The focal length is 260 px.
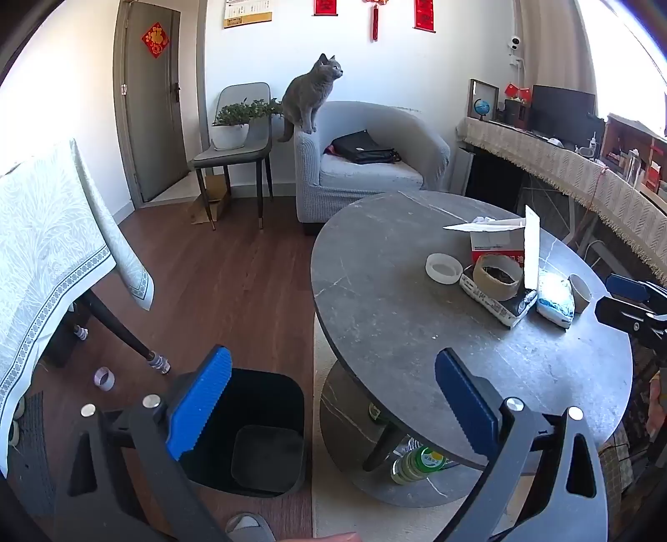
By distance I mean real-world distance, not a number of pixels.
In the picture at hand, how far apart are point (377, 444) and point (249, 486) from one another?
38.9 centimetres

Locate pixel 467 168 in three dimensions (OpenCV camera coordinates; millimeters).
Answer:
(859, -681, 1347)

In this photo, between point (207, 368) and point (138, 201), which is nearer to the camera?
point (207, 368)

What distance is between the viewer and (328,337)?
194 millimetres

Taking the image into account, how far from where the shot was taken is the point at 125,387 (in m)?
0.582

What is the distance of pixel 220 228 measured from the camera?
4.504 feet

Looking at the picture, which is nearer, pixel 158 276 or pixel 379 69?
pixel 158 276

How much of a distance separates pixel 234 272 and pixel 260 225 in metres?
0.386

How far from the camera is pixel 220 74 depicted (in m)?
1.151

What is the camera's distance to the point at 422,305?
0.711 ft

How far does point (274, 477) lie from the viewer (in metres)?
0.453

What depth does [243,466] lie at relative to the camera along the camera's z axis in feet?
1.528

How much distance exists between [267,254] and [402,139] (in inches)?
36.30

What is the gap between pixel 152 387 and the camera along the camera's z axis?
0.607 metres

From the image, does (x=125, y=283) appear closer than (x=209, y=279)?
Yes

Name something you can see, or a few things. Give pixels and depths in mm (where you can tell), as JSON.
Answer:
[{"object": "sideboard", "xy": [584, 175]}, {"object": "white ring", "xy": [443, 269]}, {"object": "armchair", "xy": [367, 167], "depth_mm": 1109}, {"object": "black trash bin", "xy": [250, 434], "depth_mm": 542}, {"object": "tape roll", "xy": [498, 275]}, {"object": "cloth-covered table", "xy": [50, 250]}]

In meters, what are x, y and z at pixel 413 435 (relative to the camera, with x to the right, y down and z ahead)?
(0.052, 0.100, 0.133)

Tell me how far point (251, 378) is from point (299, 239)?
0.922 m
